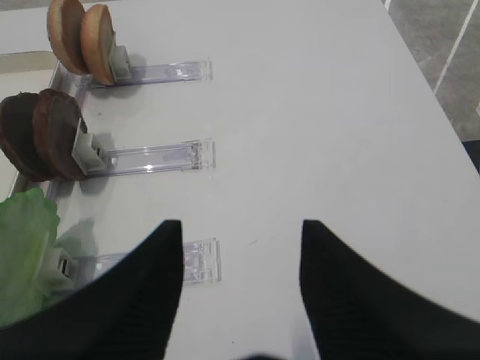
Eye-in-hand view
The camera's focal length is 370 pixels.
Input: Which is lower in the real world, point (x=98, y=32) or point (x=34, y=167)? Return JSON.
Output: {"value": "point (x=34, y=167)"}
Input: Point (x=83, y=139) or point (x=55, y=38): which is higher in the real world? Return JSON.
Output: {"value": "point (x=55, y=38)"}
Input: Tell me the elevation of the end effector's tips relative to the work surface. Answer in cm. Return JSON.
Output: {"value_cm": 20.4}
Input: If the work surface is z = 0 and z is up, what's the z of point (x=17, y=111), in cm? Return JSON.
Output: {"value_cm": 8.0}
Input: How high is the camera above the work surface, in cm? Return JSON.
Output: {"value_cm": 31.7}
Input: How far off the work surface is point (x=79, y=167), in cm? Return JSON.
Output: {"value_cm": 2.3}
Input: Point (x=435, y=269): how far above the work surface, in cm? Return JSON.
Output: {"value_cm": 0.0}
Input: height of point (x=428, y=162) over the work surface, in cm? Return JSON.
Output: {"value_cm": 0.0}
